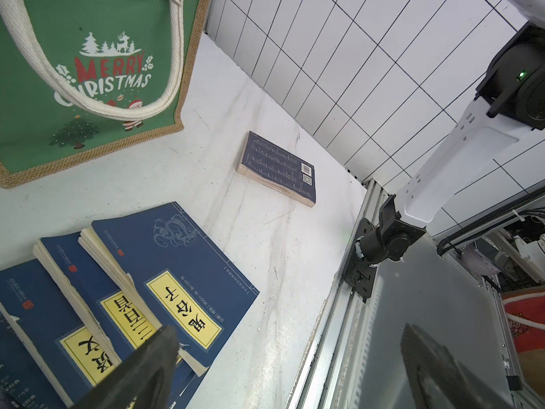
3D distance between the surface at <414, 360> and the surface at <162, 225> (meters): 0.30
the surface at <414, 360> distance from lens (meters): 0.08
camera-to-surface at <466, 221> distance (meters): 0.64
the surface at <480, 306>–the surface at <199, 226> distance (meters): 0.81
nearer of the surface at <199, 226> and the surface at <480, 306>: surface at <199, 226>
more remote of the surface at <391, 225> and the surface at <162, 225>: surface at <391, 225>
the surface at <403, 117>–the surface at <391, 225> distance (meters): 0.35
